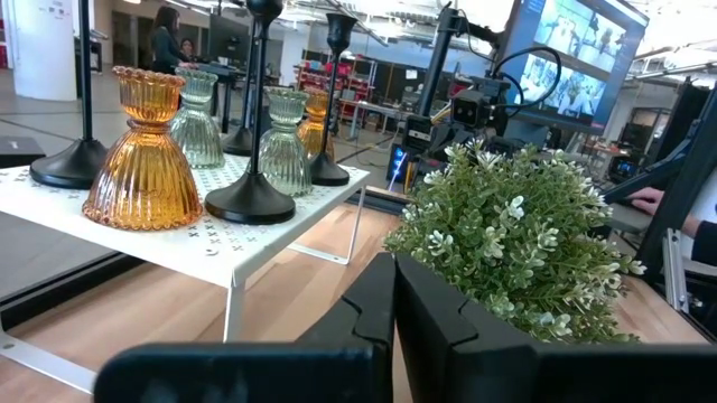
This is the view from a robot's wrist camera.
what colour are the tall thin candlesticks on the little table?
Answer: the tall thin candlesticks are black.
How far apart, point to point, are pixel (522,56) and the ribbed amber holder located at (142,157)? No need to be exact. Spell it out.
Answer: thirty-five inches
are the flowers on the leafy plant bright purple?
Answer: no, they're white
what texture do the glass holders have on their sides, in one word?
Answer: ribbed
